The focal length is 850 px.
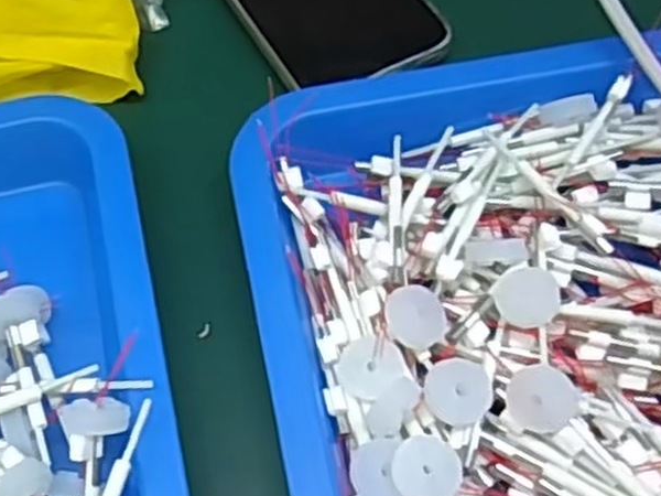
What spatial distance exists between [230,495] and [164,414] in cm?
4.2

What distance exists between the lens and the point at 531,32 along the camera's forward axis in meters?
0.385

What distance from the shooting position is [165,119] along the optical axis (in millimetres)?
369

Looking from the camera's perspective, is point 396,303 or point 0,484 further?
point 396,303

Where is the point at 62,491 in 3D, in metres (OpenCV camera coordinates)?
(-0.086, 0.078, 0.267)

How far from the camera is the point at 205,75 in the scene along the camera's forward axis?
15.01 inches

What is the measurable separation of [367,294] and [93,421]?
0.102 meters

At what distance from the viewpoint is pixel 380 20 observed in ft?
1.241

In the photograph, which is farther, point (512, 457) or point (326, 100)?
point (326, 100)

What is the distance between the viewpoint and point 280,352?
0.281m

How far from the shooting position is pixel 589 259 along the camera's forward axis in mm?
313

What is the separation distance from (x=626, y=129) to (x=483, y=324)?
0.106 metres

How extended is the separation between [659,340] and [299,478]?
0.130 metres

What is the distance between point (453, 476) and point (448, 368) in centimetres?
3.3

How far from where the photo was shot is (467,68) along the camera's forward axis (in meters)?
0.344

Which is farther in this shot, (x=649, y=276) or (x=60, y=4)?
(x=60, y=4)

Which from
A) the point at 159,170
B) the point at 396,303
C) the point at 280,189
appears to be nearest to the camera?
the point at 396,303

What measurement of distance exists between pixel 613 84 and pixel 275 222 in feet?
0.451

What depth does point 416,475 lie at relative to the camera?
0.267m

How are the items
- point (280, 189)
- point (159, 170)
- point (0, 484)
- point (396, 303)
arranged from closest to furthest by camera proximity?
1. point (0, 484)
2. point (396, 303)
3. point (280, 189)
4. point (159, 170)

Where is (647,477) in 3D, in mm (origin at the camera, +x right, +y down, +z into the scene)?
(96, 70, 271)

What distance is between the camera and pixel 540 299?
29.2 centimetres

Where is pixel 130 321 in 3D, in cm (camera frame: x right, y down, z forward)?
(-6.9, 2.5, 28.7)
